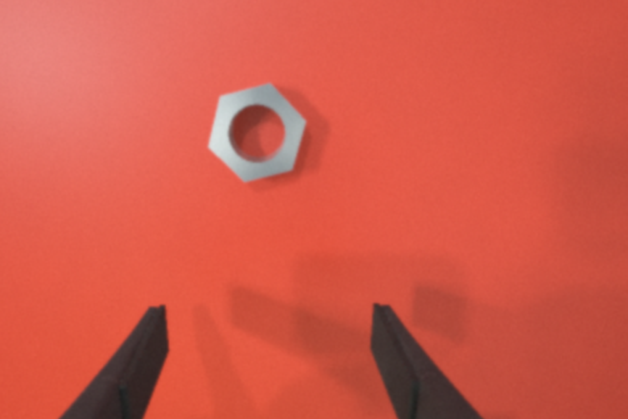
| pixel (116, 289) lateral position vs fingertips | 5.5 centimeters left. |
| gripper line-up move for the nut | 1.0 centimeters left; 4.7 centimeters up. |
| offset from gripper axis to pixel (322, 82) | 1.7 centimeters right; 6.8 centimeters up. |
